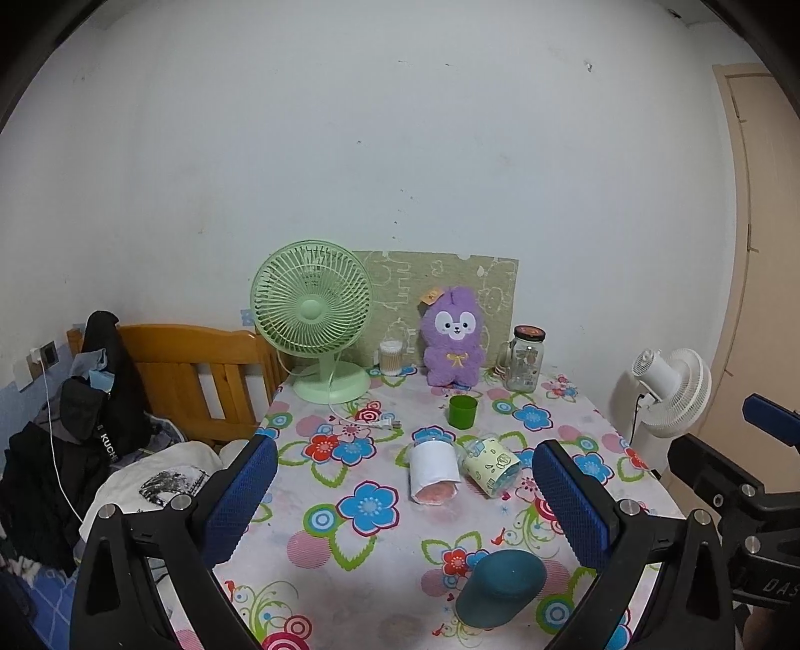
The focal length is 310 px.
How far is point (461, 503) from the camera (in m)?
0.387
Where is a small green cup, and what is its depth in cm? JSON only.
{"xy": [462, 409], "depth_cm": 53.4}
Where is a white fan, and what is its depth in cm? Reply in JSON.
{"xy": [662, 407], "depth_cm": 66.1}
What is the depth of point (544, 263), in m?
0.701
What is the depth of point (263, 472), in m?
0.095
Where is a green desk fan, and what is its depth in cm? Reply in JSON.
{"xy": [312, 290], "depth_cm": 48.7}
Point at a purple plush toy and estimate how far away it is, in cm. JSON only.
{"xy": [451, 326], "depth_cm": 67.1}
